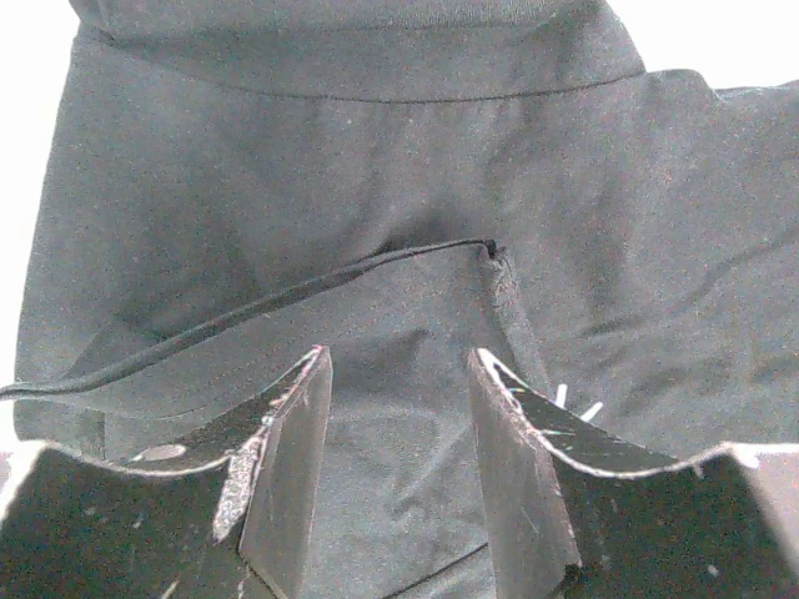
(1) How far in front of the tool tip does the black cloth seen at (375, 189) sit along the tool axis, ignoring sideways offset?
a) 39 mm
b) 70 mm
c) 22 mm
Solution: b
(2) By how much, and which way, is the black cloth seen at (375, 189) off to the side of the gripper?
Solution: left 9 mm
